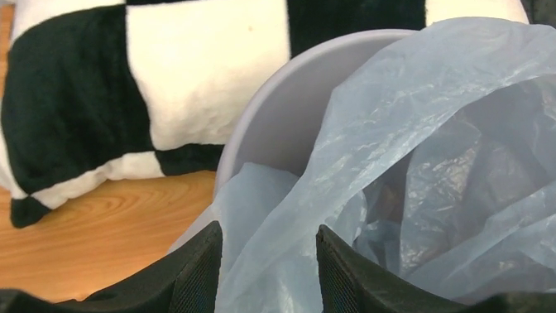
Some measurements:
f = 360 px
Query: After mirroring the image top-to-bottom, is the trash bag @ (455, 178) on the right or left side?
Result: right
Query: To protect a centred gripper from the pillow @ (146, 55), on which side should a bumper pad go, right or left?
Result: left
